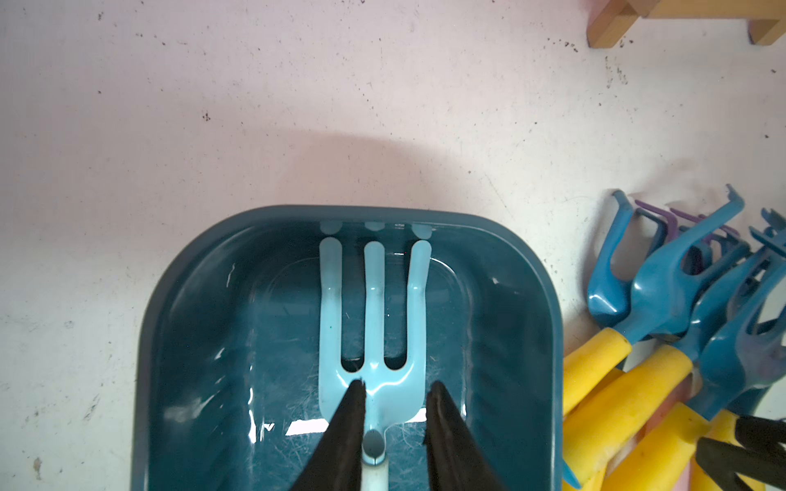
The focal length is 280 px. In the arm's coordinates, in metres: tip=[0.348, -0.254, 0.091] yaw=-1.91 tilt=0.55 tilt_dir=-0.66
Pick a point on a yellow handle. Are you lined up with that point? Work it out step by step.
Yellow handle: pixel (588, 363)
Where the gripper would land: (372, 338)
Error right in the picture ~ 0.134 m
Error up in the picture ~ -0.019 m
Picture right, in the arm's axes = (cos(yaw), sin(yaw)) = (cos(-1.91), sin(-1.91)) = (-0.333, -0.943)
Picture up, in the arm's axes = (-sin(yaw), cos(yaw)) = (0.943, -0.333)
Move = error right * picture right + error up * picture up = 0.134 * (-0.333, -0.943) + (-0.019) * (0.943, -0.333) = (-0.063, -0.120) m
New position = tip + move = (0.348, -0.254) + (-0.063, -0.120) = (0.285, -0.374) m
Length of the move = sqrt((-0.063)**2 + (-0.120)**2) = 0.136 m
Lined up (within 0.02 m)? 0.136 >= 0.02, so no
